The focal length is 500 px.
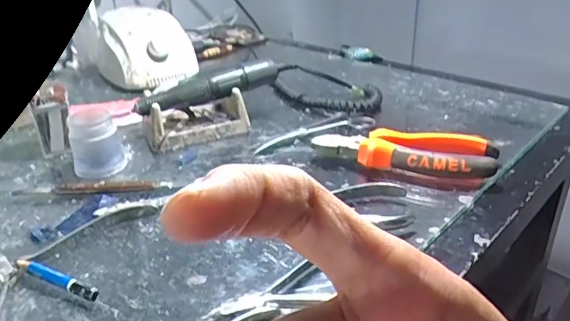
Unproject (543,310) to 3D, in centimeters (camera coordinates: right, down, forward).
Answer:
(43.2, 25.1, 82.9)

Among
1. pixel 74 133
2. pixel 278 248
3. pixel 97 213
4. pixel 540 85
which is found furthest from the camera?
pixel 540 85

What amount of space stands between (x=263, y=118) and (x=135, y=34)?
0.204 metres

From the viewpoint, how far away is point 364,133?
0.490 meters

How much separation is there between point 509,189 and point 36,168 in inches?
16.05

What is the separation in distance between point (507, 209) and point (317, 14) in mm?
818

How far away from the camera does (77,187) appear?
0.402m

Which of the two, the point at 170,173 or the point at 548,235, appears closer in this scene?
the point at 170,173

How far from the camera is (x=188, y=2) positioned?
886 millimetres

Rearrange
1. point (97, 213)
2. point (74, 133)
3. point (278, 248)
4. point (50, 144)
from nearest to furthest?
point (278, 248) → point (97, 213) → point (74, 133) → point (50, 144)

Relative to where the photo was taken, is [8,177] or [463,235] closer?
[463,235]

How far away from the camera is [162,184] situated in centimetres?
40.7

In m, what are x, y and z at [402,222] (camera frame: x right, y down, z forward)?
(0.082, 0.044, 0.348)

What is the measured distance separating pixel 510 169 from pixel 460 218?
9.1 cm

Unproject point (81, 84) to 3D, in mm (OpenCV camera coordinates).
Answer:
(-298, -111, 726)

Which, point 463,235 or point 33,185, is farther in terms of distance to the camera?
point 33,185

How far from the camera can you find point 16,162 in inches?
18.16

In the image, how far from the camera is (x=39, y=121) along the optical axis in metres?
0.453

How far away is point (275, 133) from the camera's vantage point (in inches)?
19.60

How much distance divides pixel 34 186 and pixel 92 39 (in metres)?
0.279

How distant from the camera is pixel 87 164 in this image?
1.400 feet

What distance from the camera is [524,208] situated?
1.265 feet

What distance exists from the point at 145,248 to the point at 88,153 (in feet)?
0.413
